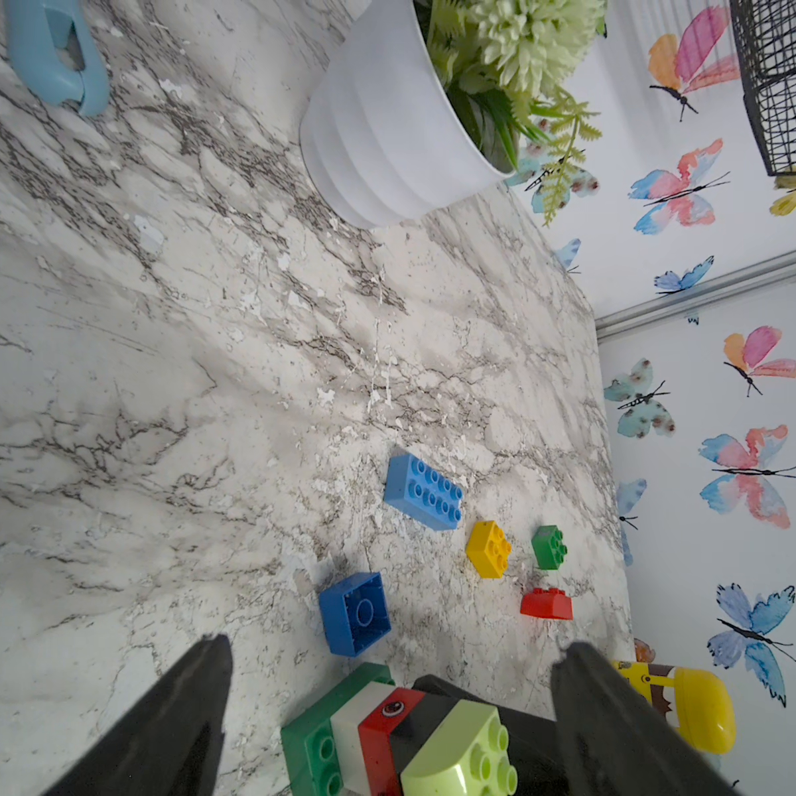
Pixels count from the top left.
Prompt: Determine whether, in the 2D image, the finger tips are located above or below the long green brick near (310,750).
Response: above

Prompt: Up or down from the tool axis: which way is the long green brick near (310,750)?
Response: down

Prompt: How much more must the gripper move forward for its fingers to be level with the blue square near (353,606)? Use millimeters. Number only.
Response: 111

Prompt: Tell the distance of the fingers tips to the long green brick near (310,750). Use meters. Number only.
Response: 0.158

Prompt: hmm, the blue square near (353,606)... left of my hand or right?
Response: left

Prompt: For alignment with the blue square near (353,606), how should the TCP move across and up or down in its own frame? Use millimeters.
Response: 19 to the left and 116 down

